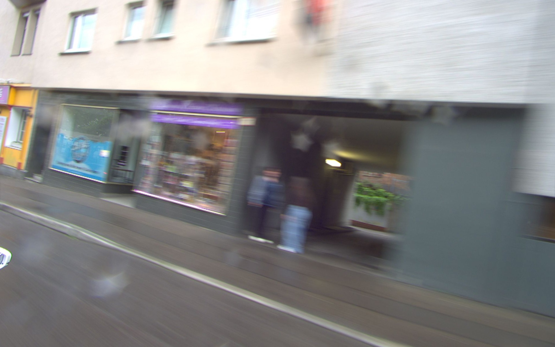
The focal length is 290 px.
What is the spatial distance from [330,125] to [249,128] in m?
2.32

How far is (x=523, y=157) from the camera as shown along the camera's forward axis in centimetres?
453

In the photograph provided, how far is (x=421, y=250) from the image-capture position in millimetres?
5045

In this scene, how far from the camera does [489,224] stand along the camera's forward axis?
465 cm

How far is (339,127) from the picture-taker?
778 cm

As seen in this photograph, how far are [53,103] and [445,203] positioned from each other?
13284 mm

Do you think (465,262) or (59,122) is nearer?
(465,262)

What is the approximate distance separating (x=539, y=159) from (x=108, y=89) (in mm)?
10739

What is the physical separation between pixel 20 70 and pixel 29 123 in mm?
2802

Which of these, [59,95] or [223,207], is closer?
[223,207]

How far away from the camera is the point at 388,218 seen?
69.0 feet

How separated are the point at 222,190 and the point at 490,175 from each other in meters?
5.43

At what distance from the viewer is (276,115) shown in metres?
7.12

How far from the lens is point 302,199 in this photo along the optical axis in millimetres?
6275

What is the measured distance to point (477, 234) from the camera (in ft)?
15.4

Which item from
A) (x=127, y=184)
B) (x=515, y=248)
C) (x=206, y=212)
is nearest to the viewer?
(x=515, y=248)

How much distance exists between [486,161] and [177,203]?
23.3 feet

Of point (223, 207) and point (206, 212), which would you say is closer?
point (223, 207)

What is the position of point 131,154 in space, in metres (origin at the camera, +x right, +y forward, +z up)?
(-6.29, 12.23, 1.11)

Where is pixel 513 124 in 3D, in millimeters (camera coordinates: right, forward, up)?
(3801, 4621, 890)

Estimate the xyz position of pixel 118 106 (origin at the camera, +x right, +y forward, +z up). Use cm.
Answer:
(-513, 910, 228)

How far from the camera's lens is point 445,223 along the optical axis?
4912mm

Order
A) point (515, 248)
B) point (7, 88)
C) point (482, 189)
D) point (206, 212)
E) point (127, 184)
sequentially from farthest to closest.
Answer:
point (7, 88), point (127, 184), point (206, 212), point (482, 189), point (515, 248)
